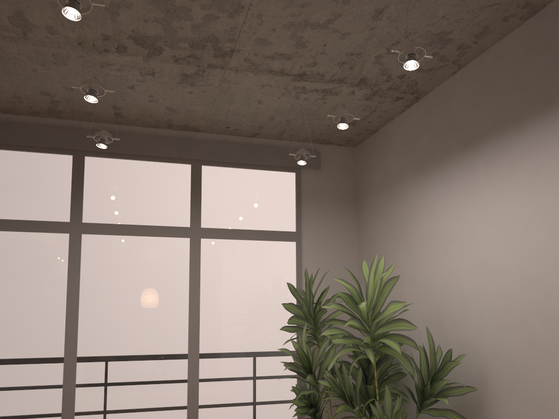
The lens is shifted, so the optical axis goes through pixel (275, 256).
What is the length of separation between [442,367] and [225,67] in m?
2.42

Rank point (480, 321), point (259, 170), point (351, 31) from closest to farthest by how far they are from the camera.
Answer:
1. point (351, 31)
2. point (480, 321)
3. point (259, 170)

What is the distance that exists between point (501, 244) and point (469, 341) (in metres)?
0.69

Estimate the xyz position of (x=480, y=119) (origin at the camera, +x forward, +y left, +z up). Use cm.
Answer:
(314, -133, 89)

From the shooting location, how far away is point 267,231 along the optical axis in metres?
4.60

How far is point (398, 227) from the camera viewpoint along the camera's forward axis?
409cm

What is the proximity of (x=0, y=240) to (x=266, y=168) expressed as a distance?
2394 millimetres

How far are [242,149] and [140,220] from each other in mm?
1166

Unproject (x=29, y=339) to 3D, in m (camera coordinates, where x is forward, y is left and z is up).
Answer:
(3.95, 2.02, -0.68)

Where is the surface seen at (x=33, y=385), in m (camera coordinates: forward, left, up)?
(3.92, 1.98, -1.06)

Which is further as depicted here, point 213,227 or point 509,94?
point 213,227

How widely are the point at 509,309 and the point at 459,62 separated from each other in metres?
1.67

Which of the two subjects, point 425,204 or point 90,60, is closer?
point 90,60

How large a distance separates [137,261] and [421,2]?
9.71 ft

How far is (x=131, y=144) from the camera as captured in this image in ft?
14.1

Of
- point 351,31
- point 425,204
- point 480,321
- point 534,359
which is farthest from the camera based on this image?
point 425,204

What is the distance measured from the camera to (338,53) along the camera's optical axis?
3.12m

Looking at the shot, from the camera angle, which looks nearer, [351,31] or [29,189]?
[351,31]

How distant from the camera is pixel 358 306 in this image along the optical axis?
296 cm

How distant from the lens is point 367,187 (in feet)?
15.4

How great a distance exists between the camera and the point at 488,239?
3.03 meters

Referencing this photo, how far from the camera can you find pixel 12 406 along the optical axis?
3.87m

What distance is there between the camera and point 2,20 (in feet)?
9.05
